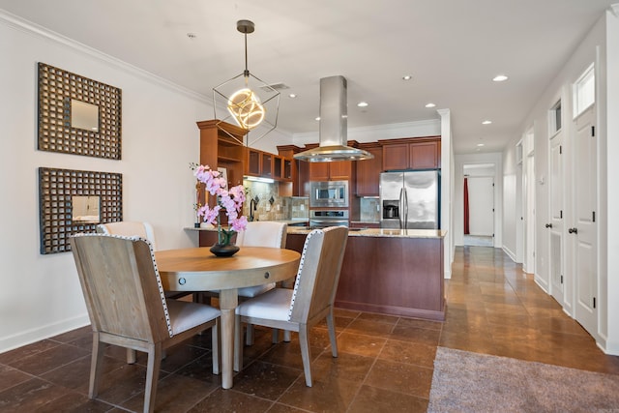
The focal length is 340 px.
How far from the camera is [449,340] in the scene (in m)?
2.82

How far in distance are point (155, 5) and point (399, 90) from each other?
2.92 m

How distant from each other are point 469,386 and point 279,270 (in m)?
1.34

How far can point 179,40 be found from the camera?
3.07 metres

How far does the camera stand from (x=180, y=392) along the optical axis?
2033 mm

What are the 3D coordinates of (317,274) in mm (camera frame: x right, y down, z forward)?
(49, 405, 2061)

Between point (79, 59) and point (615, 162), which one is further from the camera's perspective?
point (79, 59)

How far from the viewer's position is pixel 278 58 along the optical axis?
11.3ft

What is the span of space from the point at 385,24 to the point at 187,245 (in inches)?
134

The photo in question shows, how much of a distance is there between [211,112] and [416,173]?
3.23 metres

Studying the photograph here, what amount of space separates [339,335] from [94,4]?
10.5 ft

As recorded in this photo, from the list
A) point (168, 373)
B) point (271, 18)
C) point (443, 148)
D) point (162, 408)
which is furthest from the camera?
point (443, 148)

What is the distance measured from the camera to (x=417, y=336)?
9.61ft

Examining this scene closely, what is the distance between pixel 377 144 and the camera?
6004 mm

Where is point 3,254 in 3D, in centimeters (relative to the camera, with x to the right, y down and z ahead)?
(-238, 38, 268)

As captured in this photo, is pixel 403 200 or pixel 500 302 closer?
pixel 500 302

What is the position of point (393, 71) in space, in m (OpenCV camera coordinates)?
(0.91, -1.48, 3.77)

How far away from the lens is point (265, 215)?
20.4ft

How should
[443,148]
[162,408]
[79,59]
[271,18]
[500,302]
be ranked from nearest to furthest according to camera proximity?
1. [162,408]
2. [271,18]
3. [79,59]
4. [500,302]
5. [443,148]

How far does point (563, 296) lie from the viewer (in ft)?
12.3

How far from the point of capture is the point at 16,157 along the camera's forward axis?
2754 millimetres

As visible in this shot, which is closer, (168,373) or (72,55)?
(168,373)

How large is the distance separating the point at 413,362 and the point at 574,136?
2.68m
